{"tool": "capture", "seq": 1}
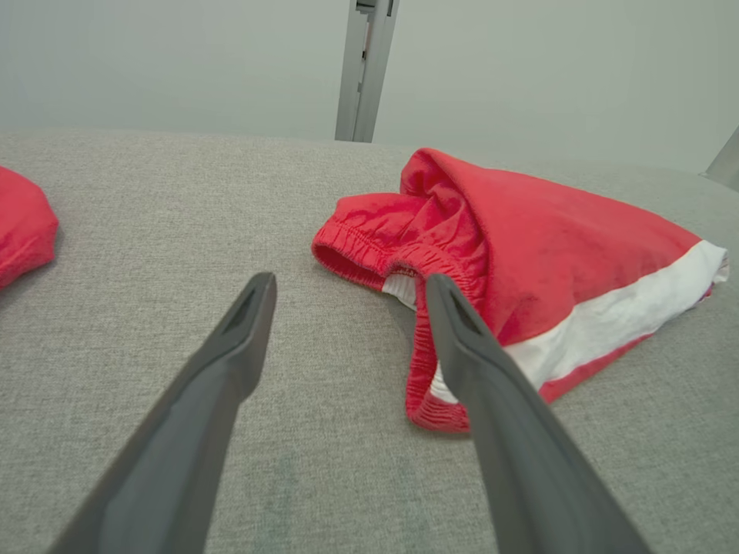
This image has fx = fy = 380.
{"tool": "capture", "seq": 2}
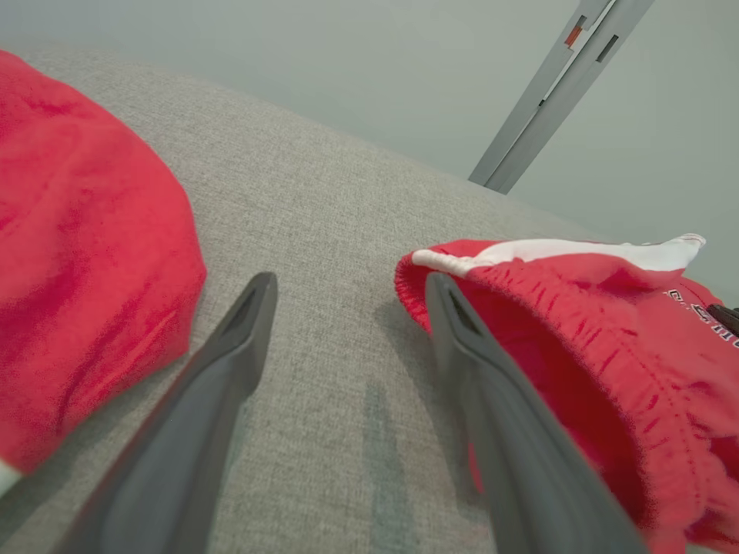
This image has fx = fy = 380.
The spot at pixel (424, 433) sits 5.2in from the camera.
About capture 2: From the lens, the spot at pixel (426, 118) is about 21.7in away.
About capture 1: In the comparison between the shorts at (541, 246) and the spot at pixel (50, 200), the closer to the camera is the shorts at (541, 246).
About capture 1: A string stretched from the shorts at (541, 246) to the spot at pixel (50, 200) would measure 12.2in.
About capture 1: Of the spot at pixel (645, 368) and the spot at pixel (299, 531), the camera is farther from the spot at pixel (645, 368).
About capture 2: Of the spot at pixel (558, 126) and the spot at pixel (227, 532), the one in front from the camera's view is the spot at pixel (227, 532).
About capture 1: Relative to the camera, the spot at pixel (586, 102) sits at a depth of 31.1in.
